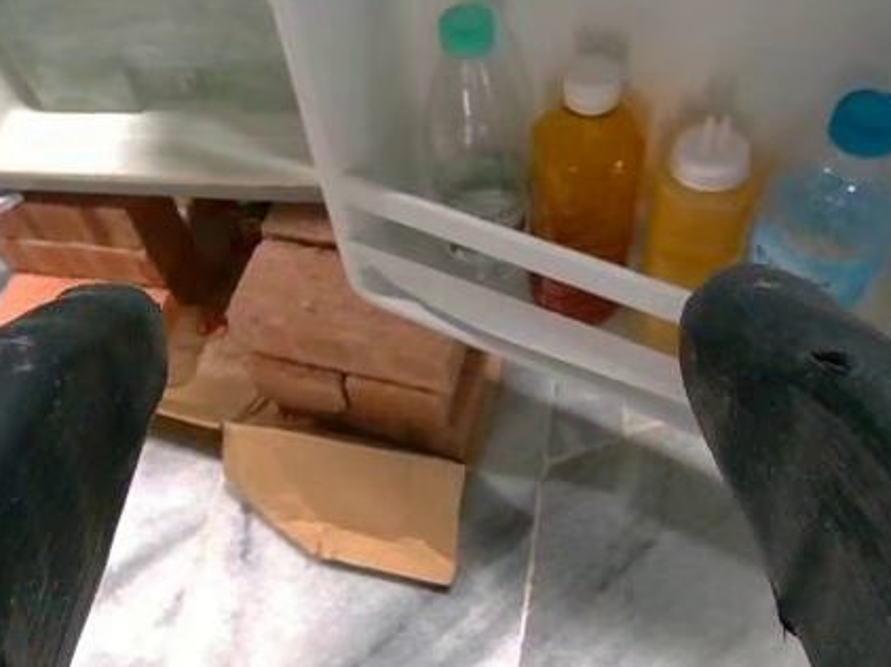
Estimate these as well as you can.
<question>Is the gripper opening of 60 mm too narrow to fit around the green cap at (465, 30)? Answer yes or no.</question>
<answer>No.</answer>
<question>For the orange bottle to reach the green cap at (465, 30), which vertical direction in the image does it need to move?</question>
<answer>Up.</answer>
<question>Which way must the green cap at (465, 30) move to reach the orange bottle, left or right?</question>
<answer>Right.</answer>
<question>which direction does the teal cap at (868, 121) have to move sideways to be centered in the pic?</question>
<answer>Left.</answer>
